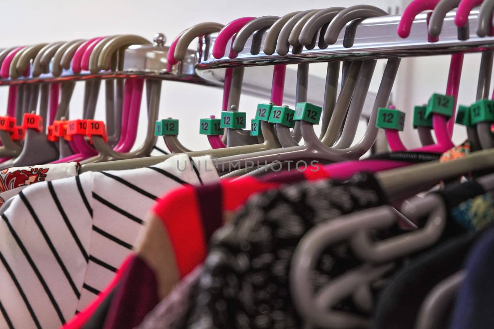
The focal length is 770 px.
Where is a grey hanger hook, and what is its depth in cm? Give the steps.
Location: (300, 77)
Opposite edges: (254, 19), (297, 144)
Apparent span = √((297 − 254)² + (144 − 19)²) = 132 px
Physical span ≈ 9.9 cm
Distance = focal length × physical span / apparent span = 770 × 9.9 / 132 = 57.8 cm
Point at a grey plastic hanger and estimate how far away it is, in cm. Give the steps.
Location: (211, 152)
Opposite edges: (79, 171), (276, 139)
Apparent span = √((276 − 79)² + (171 − 139)²) = 200 px
Physical span ≈ 14.2 cm
Distance = focal length × physical span / apparent span = 770 × 14.2 / 200 = 54.7 cm
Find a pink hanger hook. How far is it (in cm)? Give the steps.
Location: (132, 116)
Opposite edges: (125, 151), (140, 78)
Apparent span = √((140 − 125)² + (151 − 78)²) = 75 px
Physical span ≈ 7.2 cm
Distance = focal length × physical span / apparent span = 770 × 7.2 / 75 = 73.9 cm
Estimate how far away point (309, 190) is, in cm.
36.2
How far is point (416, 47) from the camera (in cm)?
50.2
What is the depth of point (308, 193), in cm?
36.1
